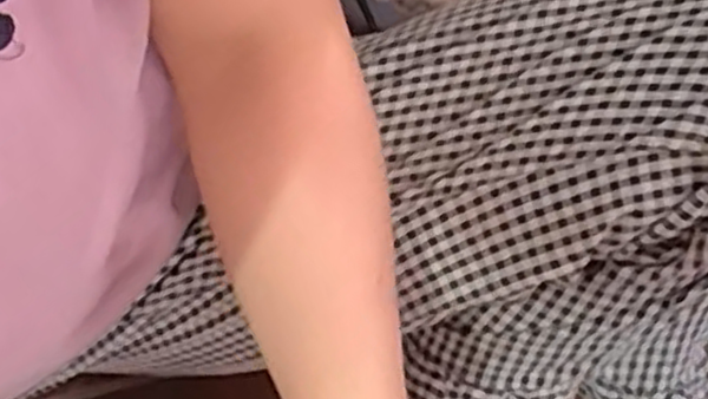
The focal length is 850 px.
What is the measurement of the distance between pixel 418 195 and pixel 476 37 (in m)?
0.07

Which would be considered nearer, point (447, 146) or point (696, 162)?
point (696, 162)

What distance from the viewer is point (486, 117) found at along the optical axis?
0.36 m

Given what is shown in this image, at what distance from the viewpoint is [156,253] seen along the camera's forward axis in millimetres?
400

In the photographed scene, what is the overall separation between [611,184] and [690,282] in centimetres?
6.6

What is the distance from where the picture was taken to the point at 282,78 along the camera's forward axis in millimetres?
314

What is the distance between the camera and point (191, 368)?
48.5cm

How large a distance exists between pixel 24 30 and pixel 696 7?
0.850ft

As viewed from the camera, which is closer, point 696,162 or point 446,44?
point 696,162

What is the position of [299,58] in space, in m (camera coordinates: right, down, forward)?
(-0.020, -0.053, 0.314)

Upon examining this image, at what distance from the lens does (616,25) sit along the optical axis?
351 millimetres

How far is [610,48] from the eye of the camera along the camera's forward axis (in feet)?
1.14

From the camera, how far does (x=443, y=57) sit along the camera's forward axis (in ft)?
1.25

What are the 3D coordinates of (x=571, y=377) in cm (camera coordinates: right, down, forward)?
(10.7, 8.6, 42.5)

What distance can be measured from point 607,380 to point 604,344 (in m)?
0.05

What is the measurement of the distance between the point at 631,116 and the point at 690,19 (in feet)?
0.15

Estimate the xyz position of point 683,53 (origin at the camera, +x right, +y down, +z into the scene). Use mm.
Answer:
(132, -59, 336)

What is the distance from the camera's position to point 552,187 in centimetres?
35.1

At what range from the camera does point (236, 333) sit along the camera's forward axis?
1.463ft

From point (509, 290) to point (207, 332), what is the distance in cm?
16.4
